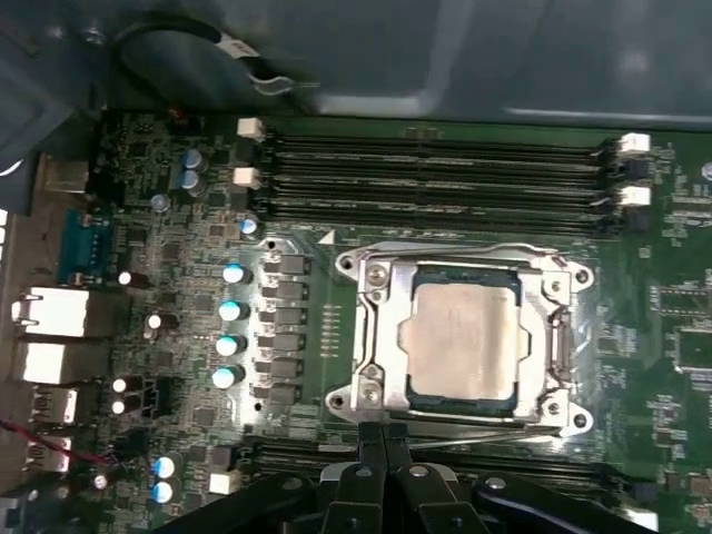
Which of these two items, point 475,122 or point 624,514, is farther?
point 475,122

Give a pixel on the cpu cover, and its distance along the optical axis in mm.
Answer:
[389, 293], 173 mm

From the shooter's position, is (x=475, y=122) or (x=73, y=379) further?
(x=475, y=122)

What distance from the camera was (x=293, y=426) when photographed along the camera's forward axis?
0.575ft

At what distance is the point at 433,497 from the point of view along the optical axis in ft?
0.334

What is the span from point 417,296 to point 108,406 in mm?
132

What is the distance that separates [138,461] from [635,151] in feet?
0.747

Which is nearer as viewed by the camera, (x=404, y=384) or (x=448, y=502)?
(x=448, y=502)

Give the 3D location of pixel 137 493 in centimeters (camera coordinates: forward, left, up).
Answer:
(17.6, 8.7, -8.9)

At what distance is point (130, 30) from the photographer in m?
0.132

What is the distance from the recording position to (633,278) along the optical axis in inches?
6.87

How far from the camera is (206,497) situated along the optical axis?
168mm

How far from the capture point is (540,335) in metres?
0.167

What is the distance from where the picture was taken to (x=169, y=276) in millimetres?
184

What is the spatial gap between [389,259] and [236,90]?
0.091 m

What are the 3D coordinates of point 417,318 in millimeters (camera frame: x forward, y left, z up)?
(170, -25, -18)

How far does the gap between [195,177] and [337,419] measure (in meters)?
0.113

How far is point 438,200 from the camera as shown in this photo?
0.591 ft
